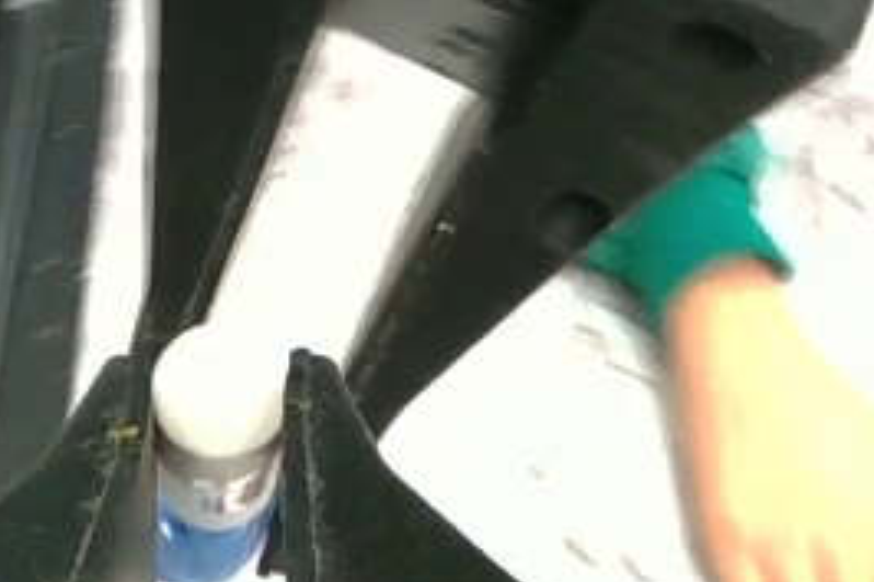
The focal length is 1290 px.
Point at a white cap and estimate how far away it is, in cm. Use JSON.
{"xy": [218, 389], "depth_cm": 13.8}
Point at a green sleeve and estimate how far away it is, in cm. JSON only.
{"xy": [701, 221], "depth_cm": 47.0}
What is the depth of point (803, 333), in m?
0.469
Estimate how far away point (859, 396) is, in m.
0.464
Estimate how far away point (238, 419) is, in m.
0.140
